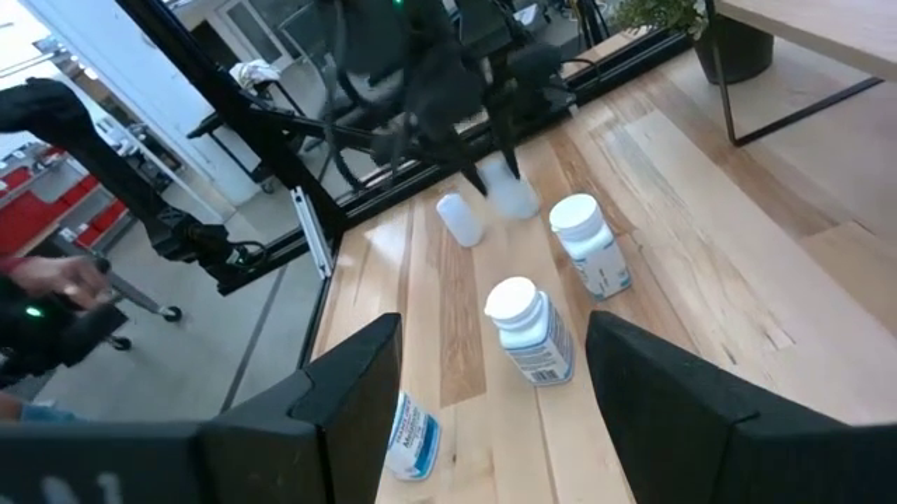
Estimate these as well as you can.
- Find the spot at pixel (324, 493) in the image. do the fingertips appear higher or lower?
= higher
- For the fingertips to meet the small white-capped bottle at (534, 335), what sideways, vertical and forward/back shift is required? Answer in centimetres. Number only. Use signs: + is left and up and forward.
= [-4.9, -11.3, 19.3]
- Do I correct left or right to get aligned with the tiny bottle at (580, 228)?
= right
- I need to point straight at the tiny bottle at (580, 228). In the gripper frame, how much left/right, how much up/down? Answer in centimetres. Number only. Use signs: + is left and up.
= [-9.0, -4.9]
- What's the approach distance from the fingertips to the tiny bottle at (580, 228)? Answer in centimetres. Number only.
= 24.5
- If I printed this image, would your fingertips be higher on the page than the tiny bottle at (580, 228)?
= no
